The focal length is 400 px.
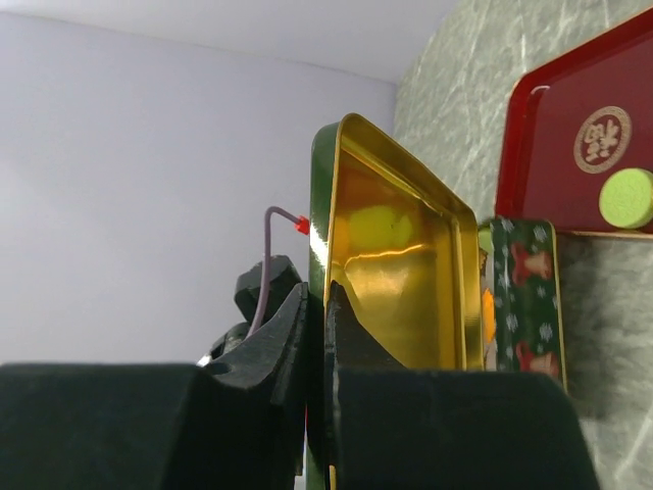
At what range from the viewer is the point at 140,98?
33.17 inches

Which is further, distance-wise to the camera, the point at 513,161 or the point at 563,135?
the point at 513,161

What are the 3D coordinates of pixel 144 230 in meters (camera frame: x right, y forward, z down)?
(-0.392, 0.825, -0.026)

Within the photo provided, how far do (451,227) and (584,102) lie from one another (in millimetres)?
215

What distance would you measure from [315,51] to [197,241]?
478 mm

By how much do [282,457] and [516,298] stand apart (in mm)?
278

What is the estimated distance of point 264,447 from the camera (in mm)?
60

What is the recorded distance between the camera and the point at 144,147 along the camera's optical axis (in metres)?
0.837

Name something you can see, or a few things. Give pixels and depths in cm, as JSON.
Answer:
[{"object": "tin", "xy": [522, 296], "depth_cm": 30.6}, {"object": "lid", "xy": [398, 255], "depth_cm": 20.4}]

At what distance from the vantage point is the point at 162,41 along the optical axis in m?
0.860

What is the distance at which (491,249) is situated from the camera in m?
0.317

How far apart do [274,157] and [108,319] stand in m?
0.478

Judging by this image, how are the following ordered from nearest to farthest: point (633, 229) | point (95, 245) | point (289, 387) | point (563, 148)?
1. point (289, 387)
2. point (633, 229)
3. point (563, 148)
4. point (95, 245)

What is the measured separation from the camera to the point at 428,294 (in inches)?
8.75

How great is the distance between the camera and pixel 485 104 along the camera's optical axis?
1.752 feet

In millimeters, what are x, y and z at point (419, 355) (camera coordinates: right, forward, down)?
(43, 203, 57)

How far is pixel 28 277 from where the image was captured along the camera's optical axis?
2.550 ft

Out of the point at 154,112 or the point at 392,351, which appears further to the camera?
the point at 154,112
